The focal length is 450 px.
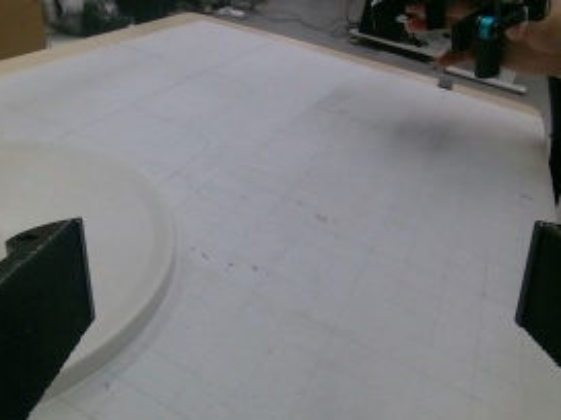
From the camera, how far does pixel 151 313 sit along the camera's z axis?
0.710 ft

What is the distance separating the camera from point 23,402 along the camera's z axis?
0.07m

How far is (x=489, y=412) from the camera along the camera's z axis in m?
0.21

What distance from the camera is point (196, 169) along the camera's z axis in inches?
13.54

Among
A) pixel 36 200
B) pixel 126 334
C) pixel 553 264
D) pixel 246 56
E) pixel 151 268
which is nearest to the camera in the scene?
pixel 553 264

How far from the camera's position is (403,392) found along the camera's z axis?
8.25 inches

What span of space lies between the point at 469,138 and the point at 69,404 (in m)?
0.47

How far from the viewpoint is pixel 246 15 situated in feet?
10.71

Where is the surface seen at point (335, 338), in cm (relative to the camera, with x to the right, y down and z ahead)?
(2.8, 6.6, 23.0)

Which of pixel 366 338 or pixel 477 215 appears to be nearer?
pixel 366 338

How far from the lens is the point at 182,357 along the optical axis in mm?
202

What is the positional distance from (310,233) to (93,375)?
163mm

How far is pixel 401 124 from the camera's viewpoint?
19.70 inches

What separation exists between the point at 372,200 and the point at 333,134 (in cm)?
11.3

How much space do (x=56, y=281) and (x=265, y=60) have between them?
57.7cm

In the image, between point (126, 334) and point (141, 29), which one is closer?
point (126, 334)

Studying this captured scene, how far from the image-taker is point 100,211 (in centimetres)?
26.3

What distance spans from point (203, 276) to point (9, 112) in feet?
0.82

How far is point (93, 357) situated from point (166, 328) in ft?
0.12

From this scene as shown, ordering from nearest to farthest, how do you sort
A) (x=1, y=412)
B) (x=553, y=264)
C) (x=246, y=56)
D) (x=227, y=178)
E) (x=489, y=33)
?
(x=1, y=412), (x=553, y=264), (x=227, y=178), (x=489, y=33), (x=246, y=56)

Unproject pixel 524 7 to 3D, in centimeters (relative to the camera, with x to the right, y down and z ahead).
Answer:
(21.0, -17.5, 39.4)

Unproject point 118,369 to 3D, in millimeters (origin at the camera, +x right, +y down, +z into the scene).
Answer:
(-70, 70, 190)

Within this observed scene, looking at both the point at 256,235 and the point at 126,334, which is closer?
the point at 126,334
